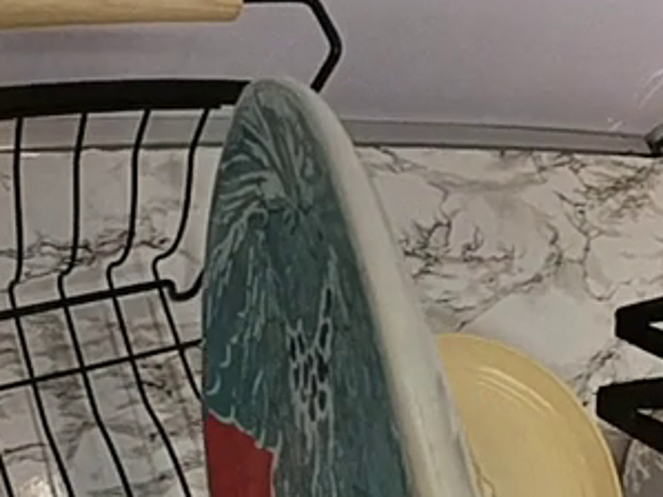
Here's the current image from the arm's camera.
How far does the camera sit from the spot at (67, 475)?
A. 69.4 centimetres
B. 34.8 centimetres
C. 17.5 centimetres

B

Depth of the spot at (123, 98) from the viewer?
A. 52.6 centimetres
B. 96.2 centimetres
C. 28.8 centimetres

C

Give the depth of the spot at (207, 54) relative to the camera.
A. 22.7 centimetres
B. 45.9 centimetres
C. 11.3 centimetres

B

Hey, which is nearer the camera, the spot at (258, 347) or the spot at (400, 80)?
A. the spot at (258, 347)
B. the spot at (400, 80)

A

How far would I have to move to get from the spot at (375, 149) to the spot at (400, 80) in a straight line?
A. 10.7 centimetres
B. 41.3 centimetres
C. 5.4 centimetres
D. 21.0 centimetres

C

Assess if the spot at (375, 149) is at a larger distance from the camera than the spot at (89, 21).
A. Yes
B. No

A

How far is the spot at (258, 347) to the spot at (67, 475)?
A. 13.1 centimetres
B. 22.2 centimetres

B

